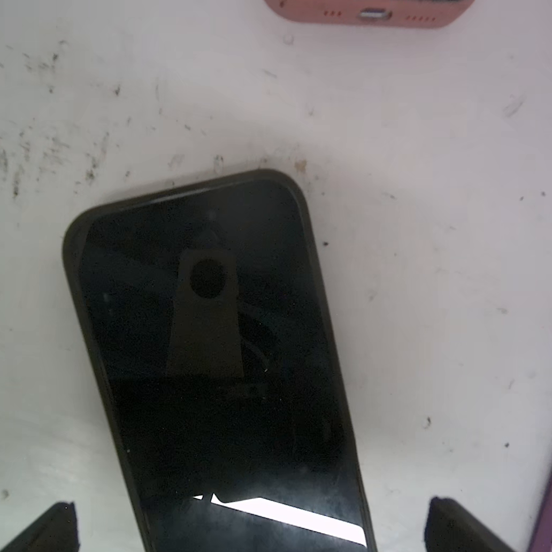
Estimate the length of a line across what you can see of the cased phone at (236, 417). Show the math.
Actual size ≈ 7.6 cm
Edge pixels: (114, 444), (345, 394)
Apparent size = √((345 - 114)² + (444 - 394)²) = 236 px
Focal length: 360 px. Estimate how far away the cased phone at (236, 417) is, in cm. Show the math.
Distance from the camera = focal length × actual size / apparent size = 360 × 7.6 / 236 = 11.6 cm
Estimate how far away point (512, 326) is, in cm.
13.5
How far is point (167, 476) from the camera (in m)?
0.12
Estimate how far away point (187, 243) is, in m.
0.11
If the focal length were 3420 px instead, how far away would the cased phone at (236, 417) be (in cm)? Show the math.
Distance from the camera = focal length × actual size / apparent size = 3420 × 7.6 / 236 = 110.1 cm
